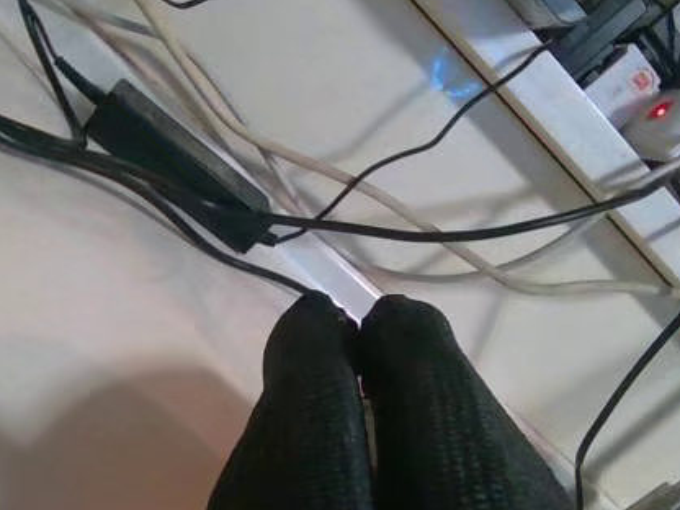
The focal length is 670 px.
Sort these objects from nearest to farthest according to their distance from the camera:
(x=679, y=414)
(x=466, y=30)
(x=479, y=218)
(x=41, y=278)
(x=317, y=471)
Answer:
(x=317, y=471) → (x=41, y=278) → (x=466, y=30) → (x=479, y=218) → (x=679, y=414)

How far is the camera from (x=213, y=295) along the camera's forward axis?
370mm

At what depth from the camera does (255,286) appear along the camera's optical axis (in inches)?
16.91

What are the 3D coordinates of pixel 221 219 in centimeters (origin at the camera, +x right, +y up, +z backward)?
(-7.9, 2.3, -43.5)

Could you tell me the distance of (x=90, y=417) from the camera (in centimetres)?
20.6

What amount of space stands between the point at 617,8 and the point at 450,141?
0.17 meters

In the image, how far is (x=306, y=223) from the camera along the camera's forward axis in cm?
44.9

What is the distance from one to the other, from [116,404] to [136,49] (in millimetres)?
305

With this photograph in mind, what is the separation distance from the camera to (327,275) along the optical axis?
0.52 m

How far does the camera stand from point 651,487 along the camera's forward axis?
0.62m

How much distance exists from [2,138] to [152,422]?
16.1cm

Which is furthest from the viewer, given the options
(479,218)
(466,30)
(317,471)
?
(479,218)

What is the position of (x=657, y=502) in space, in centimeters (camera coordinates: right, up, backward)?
(26.4, -20.7, -55.0)

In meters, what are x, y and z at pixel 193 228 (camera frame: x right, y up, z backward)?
(-0.095, 0.017, -0.424)

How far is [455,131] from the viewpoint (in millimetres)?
494

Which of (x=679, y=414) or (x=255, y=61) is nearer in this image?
(x=255, y=61)

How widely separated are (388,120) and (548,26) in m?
0.12

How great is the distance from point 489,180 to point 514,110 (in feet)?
0.18

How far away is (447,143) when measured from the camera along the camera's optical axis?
0.50 meters

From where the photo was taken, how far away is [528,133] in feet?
1.62

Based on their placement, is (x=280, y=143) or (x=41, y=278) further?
(x=280, y=143)

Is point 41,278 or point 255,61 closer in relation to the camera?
point 41,278

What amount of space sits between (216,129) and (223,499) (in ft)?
1.39
